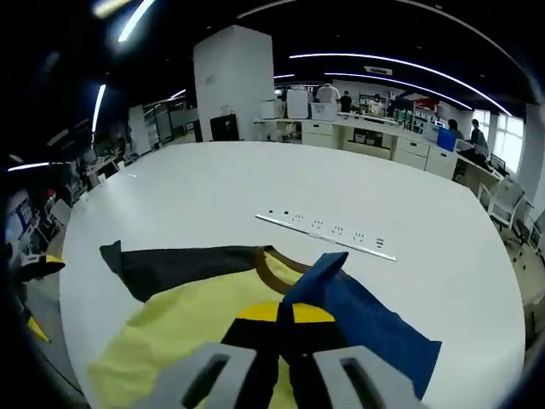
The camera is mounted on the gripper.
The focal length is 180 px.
The white strip @ 328,234 lies at roughly 32.5 centimetres from the camera.
The range from the camera to pixel 200,243 is 32.1 centimetres.
Relative to the camera, pixel 324,106 sits at a depth of 176.2 centimetres.
The distance between the lens and the desk @ 255,178 is 54.6 centimetres.
The distance between the lens and the brown collar @ 270,275 is 25.2 centimetres.
The dark grey sleeve @ 174,264 is more remote from the camera than the blue sleeve @ 358,320 by 9.1 centimetres.
The camera sees pixel 177,285 at a depth of 23.5 centimetres.
The distance separating pixel 177,285 and the blue sleeve @ 358,320 is roughly 26.5 centimetres.
